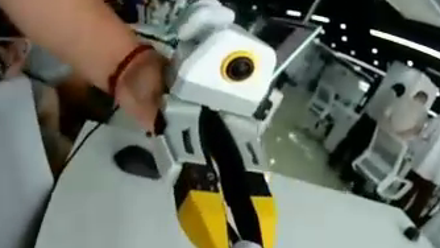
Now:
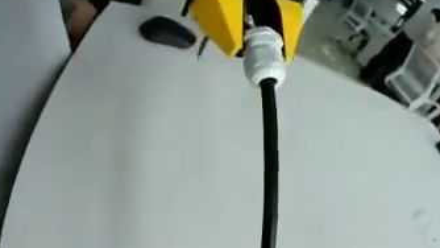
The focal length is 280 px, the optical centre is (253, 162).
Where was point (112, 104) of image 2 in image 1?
[98, 243]
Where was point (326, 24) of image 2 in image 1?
[292, 113]
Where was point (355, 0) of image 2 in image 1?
[318, 85]
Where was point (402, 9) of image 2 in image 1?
[365, 87]
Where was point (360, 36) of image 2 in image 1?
[325, 122]
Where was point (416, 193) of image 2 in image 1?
out of view
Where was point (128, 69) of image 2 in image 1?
[109, 202]
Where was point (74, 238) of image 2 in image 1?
out of view
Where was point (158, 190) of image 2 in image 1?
out of view
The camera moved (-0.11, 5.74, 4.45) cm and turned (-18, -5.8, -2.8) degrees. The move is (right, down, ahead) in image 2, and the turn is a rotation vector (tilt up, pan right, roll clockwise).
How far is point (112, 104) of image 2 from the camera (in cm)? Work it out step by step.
In image 1: (98, 243)
Lens distortion: too large to triangulate
Depth by eye ~ 28.8 cm
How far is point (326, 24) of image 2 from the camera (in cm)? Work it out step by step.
In image 1: (292, 113)
Lens distortion: too large to triangulate
Depth by eye ~ 426.4 cm
